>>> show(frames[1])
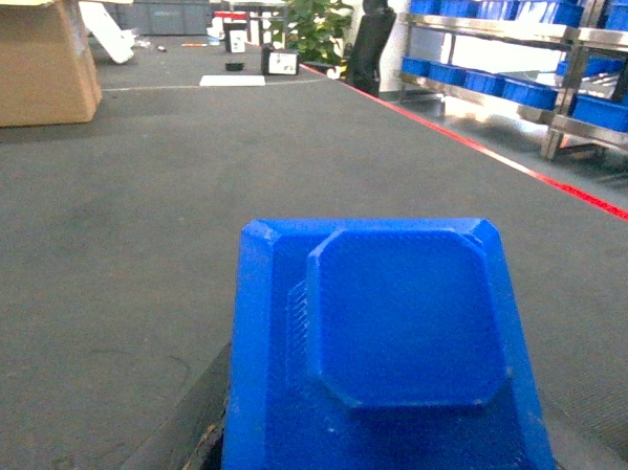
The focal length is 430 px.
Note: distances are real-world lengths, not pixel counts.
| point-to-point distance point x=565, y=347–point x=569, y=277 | 131 millimeters |
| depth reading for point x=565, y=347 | 395 millimeters |
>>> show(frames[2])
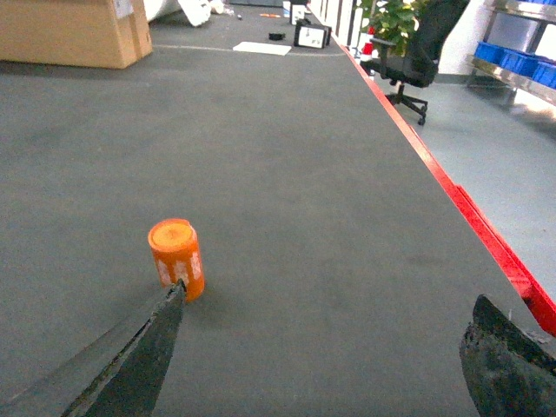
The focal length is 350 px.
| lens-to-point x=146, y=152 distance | 647 millimeters |
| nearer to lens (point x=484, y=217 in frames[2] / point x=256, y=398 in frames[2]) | Point x=256, y=398 in frames[2] |
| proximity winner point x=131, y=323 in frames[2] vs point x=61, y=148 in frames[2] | Point x=131, y=323 in frames[2] |
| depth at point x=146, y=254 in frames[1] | 516 millimeters |
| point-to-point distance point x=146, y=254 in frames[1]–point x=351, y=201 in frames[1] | 310 millimeters |
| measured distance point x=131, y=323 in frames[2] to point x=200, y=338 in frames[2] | 280 millimeters |
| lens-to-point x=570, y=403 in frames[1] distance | 340 millimeters |
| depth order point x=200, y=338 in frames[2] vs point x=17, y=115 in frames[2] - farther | Point x=17, y=115 in frames[2] |
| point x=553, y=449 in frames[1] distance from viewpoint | 63 millimeters |
